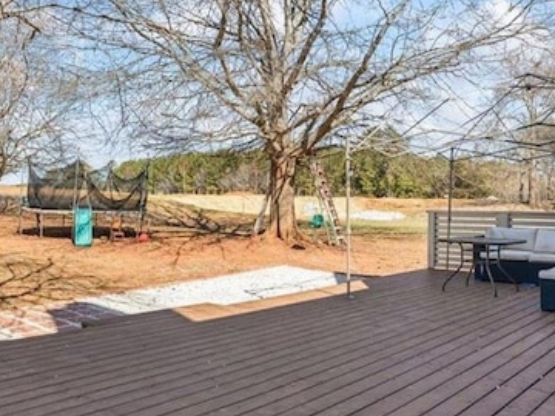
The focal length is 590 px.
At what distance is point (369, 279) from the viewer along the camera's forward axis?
26.0 feet

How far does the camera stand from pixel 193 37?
10092 millimetres

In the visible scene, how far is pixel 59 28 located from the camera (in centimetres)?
951

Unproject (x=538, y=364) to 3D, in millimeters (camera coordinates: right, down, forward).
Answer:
(1634, 981, 3816)

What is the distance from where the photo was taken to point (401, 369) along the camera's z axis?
11.9 feet

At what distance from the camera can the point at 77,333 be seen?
177 inches

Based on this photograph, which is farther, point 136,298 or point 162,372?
point 136,298

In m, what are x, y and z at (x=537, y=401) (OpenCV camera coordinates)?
(1.31, 0.98, 3.08)

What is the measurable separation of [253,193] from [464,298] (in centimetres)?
1633

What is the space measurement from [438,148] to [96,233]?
1032 centimetres

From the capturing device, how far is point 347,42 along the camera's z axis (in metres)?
10.4

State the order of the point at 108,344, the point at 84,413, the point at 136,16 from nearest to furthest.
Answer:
the point at 84,413 < the point at 108,344 < the point at 136,16

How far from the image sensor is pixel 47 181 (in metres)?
13.8

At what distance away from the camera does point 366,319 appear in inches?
202

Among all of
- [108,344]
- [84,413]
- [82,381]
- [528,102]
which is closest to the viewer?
[84,413]

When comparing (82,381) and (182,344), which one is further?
(182,344)

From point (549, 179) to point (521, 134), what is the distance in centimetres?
378

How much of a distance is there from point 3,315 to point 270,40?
21.7 feet

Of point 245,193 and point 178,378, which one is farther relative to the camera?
point 245,193

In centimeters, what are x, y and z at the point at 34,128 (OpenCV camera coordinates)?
(-741, -242, 1737)

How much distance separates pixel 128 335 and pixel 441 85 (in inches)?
329

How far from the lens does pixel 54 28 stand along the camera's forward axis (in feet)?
31.3

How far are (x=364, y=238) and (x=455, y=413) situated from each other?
13304 millimetres
